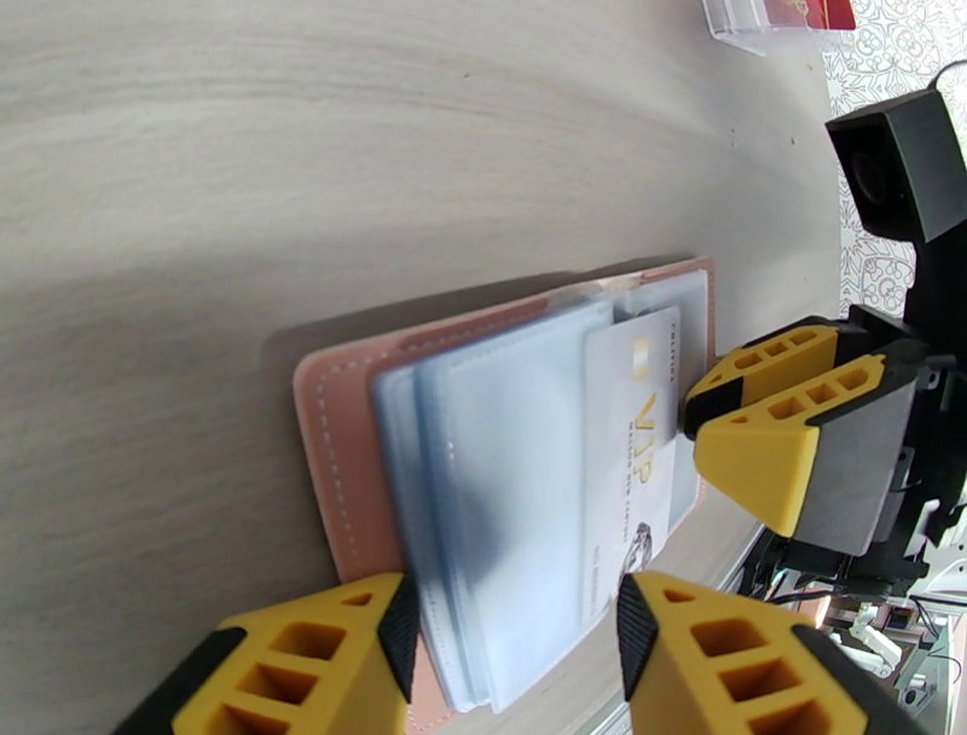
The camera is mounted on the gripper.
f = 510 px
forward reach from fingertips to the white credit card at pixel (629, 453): 2.0 inches.
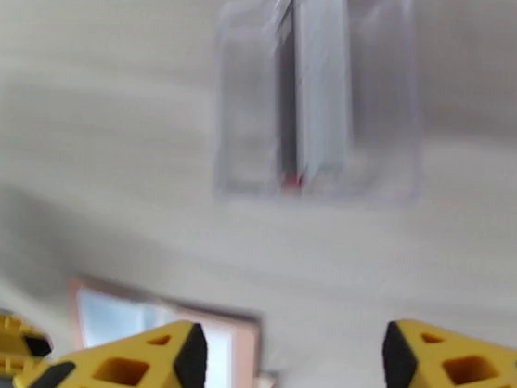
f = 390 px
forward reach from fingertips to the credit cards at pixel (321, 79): 4.0 inches.
